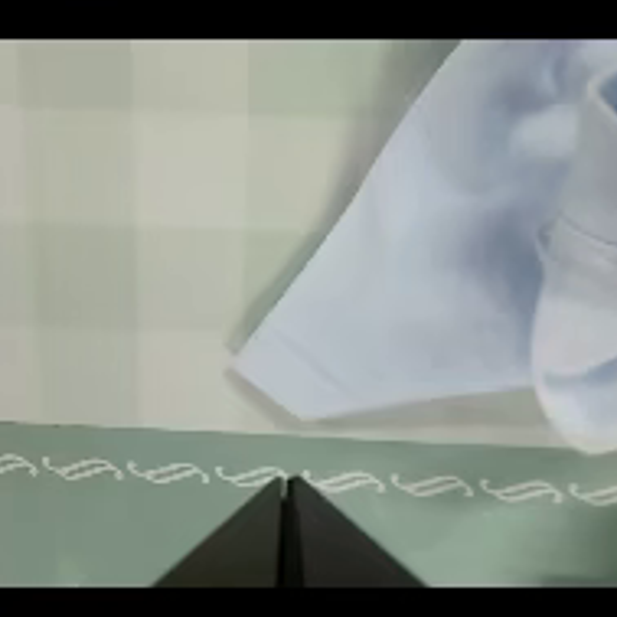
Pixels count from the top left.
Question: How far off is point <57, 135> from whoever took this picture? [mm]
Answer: I'd estimate 274 mm.

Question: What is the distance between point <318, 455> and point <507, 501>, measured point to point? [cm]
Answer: Approximately 8.1 cm.

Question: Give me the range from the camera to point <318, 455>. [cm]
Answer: I'd say 30.2 cm.

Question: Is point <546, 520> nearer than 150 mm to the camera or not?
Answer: nope

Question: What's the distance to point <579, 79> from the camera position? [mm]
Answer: I'd say 263 mm.

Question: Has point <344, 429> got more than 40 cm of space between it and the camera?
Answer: nope

